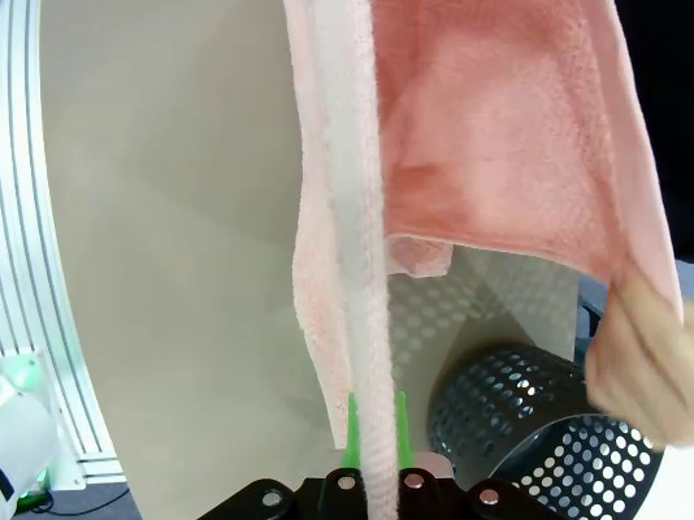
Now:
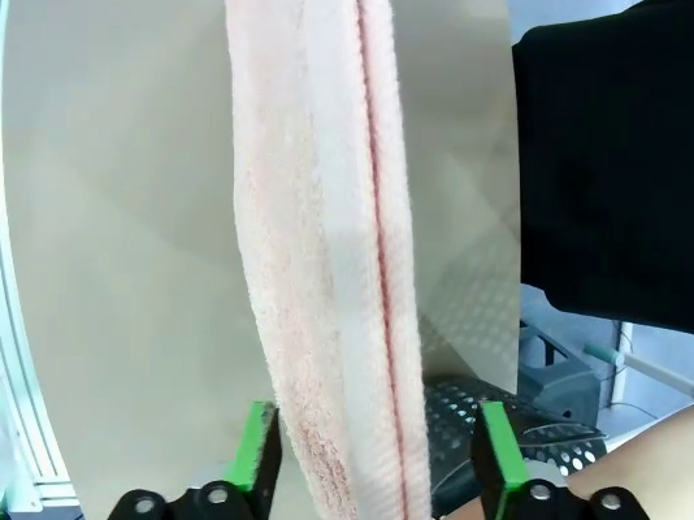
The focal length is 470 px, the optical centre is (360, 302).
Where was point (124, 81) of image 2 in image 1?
[168, 44]
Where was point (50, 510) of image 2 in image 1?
[93, 487]
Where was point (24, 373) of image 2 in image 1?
[67, 349]
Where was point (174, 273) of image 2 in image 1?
[227, 240]
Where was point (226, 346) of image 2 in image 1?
[282, 315]
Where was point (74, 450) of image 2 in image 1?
[121, 426]
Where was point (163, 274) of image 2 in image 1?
[215, 242]
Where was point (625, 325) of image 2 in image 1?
hidden
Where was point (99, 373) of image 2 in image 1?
[148, 346]
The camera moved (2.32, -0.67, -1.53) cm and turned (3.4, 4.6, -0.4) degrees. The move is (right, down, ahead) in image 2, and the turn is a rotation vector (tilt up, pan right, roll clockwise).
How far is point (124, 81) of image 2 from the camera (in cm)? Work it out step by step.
Match in image 1: (168, 44)
Lens distortion: too large to triangulate
Depth by eye ≈ 40.2 cm
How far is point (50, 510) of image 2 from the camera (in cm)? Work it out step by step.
Match in image 1: (93, 487)
Lens distortion: too large to triangulate
Depth by eye ≈ 137.7 cm
